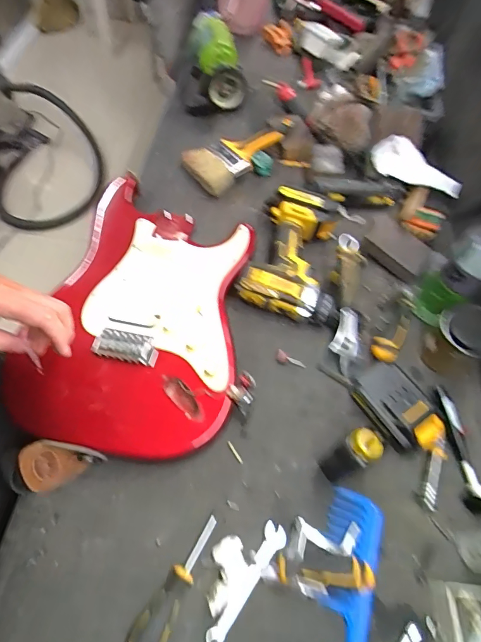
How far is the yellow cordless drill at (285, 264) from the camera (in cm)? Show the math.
Endpoints: (323, 197), (278, 314)
Actual span ~ 19.8 cm
Apparent span = sqrt((323 - 278)**2 + (314 - 197)**2) = 125 px
Focal length ~ 390 px
Depth = focal length * actual span / apparent span = 390 * 19.8 / 125 = 61.8 cm
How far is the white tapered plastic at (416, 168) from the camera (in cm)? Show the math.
Endpoints: (369, 154), (461, 185)
Actual span ~ 17.4 cm
Apparent span = sqrt((461 - 369)**2 + (185 - 154)**2) = 97 px
Depth = focal length * actual span / apparent span = 390 * 17.4 / 97 = 70.0 cm
